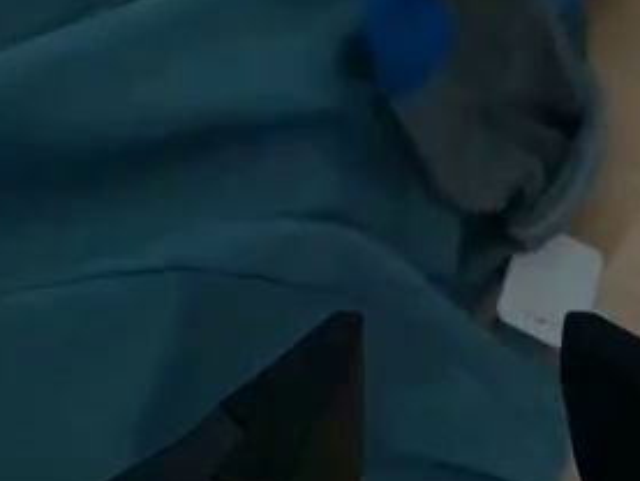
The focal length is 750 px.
Find a blue-and-grey sock. Give the pixel, then the depth in cm.
(481, 24), 24.4 cm
Depth estimate for point (636, 378), please. Use a full sentence.
In this image, the depth of point (636, 378) is roughly 7.9 cm.
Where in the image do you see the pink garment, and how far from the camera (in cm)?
I don't see the pink garment anywhere in the frame.
Distance from point (33, 107) to point (474, 190)? Use a full sentence.
Point (474, 190) and point (33, 107) are 14.1 cm apart.
